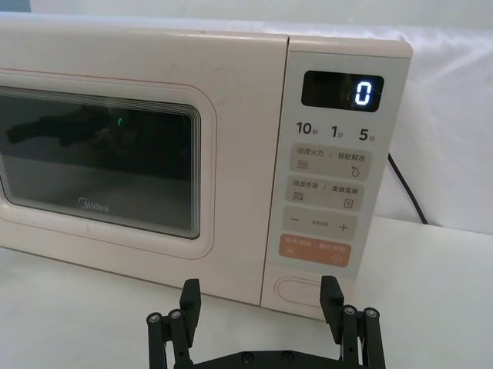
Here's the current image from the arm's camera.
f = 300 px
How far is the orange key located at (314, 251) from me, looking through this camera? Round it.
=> 0.26 metres
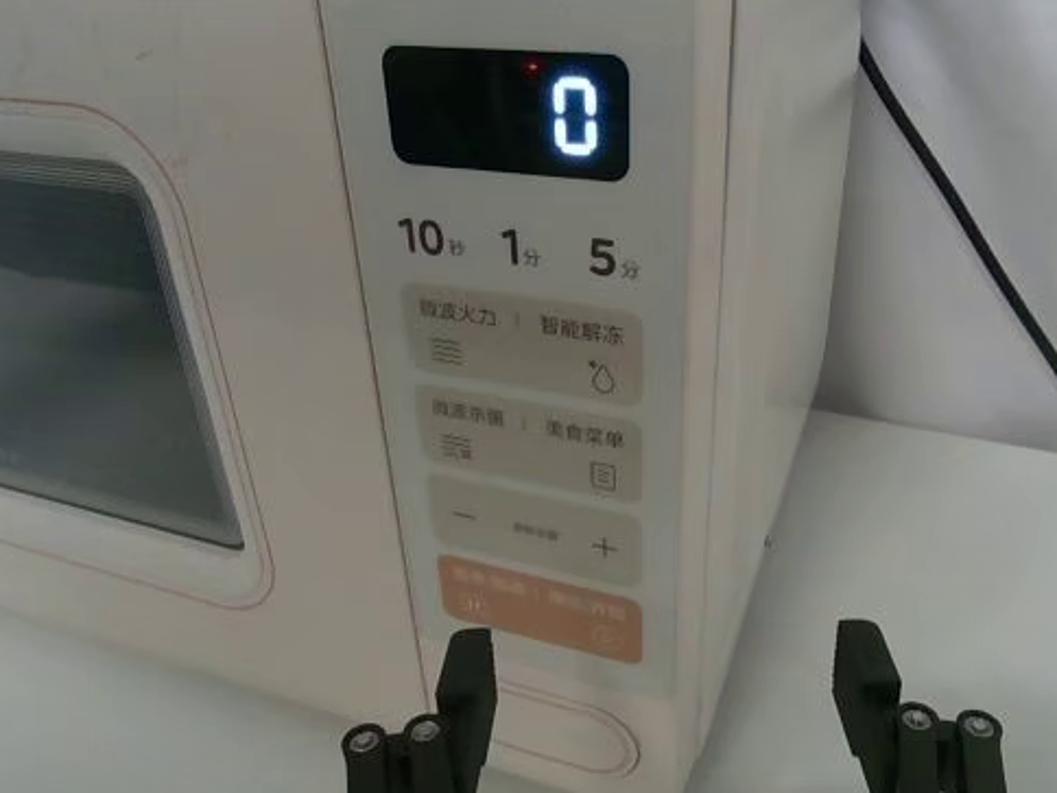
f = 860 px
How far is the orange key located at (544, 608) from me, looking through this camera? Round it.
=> 0.23 metres
